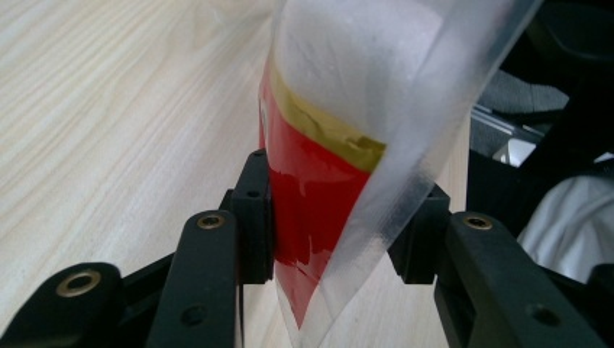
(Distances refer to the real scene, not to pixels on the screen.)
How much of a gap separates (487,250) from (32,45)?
11.78 inches

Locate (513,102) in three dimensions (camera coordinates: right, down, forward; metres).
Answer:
(0.899, -0.307, 1.345)

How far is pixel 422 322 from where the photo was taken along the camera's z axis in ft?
0.594

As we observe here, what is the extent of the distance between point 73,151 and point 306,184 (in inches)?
7.05

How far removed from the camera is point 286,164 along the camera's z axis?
8.1 centimetres

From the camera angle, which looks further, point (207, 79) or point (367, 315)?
point (207, 79)

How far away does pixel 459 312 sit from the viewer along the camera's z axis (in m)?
0.070

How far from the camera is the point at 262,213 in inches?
3.19

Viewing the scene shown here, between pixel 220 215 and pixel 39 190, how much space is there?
158 millimetres

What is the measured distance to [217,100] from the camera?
0.231 metres

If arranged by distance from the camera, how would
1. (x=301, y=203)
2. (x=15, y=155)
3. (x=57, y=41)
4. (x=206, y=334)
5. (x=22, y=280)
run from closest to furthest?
(x=206, y=334) < (x=301, y=203) < (x=22, y=280) < (x=15, y=155) < (x=57, y=41)

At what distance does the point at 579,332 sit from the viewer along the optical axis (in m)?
0.047

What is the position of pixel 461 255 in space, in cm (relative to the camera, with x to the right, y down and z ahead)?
(3.4, 1.8, 6.8)

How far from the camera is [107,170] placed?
0.187 metres

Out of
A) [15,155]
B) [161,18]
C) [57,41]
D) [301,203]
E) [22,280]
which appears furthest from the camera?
[161,18]

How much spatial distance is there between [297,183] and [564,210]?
1.091 feet

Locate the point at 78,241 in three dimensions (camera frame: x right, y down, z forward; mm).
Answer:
(-120, 36, 165)

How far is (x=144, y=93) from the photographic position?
0.221m

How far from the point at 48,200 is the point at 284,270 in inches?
6.21

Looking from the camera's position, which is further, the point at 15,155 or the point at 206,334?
the point at 15,155

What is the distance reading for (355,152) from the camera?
0.071 m

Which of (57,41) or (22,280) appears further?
(57,41)

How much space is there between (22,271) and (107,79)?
13.4 cm
